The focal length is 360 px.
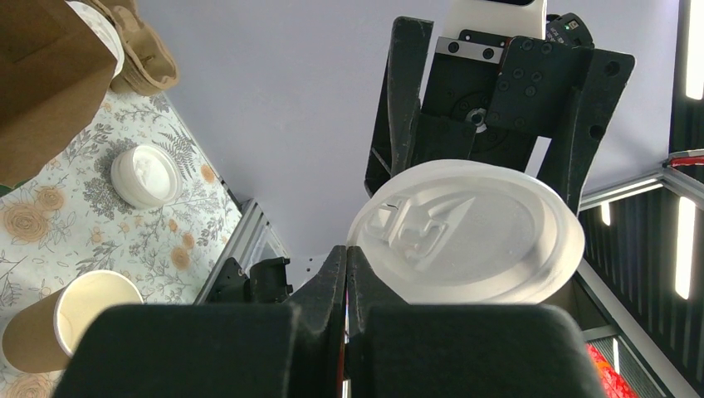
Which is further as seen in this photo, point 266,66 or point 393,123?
point 266,66

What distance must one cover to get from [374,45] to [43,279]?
63.7 centimetres

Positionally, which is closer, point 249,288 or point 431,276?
point 431,276

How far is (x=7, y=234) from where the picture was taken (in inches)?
14.10

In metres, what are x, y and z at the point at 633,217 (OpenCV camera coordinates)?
(2.478, 0.132, 3.132)

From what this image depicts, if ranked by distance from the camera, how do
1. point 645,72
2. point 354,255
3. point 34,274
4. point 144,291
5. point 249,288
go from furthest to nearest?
1. point 645,72
2. point 249,288
3. point 144,291
4. point 34,274
5. point 354,255

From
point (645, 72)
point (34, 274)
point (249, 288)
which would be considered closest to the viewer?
point (34, 274)

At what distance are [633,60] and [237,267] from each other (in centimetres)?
66.8

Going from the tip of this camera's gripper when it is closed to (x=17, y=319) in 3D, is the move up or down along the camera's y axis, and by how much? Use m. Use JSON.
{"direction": "down", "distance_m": 0.088}

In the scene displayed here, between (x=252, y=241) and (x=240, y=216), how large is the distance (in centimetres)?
6.3

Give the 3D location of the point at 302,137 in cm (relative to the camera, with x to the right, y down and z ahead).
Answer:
(-11.5, -14.8, 80.6)

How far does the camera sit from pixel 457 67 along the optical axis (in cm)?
21.5

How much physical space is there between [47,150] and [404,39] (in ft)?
0.611

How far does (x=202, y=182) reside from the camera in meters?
0.705

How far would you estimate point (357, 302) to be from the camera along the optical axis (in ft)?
0.277

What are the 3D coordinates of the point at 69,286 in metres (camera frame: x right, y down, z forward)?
(-0.248, 0.073, 0.308)

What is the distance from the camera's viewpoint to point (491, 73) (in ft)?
0.695

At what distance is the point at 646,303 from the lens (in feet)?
9.988

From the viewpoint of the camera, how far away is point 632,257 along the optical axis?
125.75 inches

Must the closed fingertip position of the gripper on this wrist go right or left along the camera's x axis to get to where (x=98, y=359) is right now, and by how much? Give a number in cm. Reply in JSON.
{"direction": "left", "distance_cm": 2.0}

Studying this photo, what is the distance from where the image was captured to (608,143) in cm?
80.6

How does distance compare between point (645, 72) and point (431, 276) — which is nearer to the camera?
point (431, 276)

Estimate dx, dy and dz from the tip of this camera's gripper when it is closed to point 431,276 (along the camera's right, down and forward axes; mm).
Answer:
(39, 17, 22)

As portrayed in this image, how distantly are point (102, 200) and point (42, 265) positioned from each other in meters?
0.120

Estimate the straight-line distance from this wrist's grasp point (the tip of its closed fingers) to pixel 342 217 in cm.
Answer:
76.8

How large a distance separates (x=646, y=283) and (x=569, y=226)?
381.7 centimetres

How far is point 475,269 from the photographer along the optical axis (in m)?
0.167
